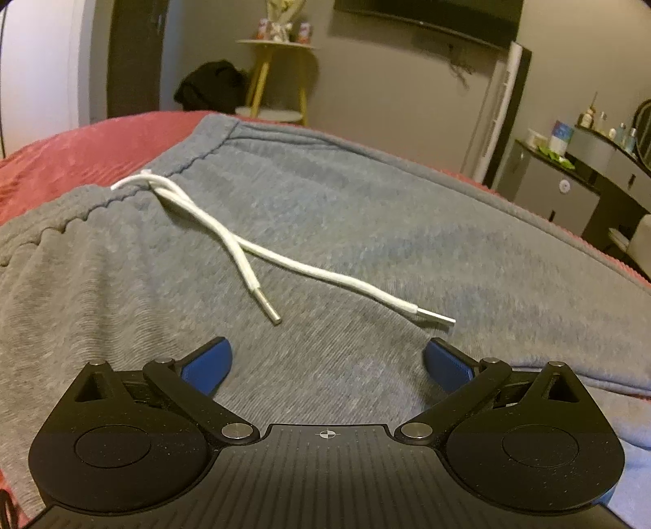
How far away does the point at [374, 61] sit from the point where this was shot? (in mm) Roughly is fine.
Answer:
1448 millimeters
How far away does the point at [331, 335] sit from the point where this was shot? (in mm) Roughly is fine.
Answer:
141 millimeters
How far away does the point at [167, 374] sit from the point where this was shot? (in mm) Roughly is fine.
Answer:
80 millimeters
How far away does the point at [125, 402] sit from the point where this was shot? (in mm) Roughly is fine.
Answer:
61 millimeters
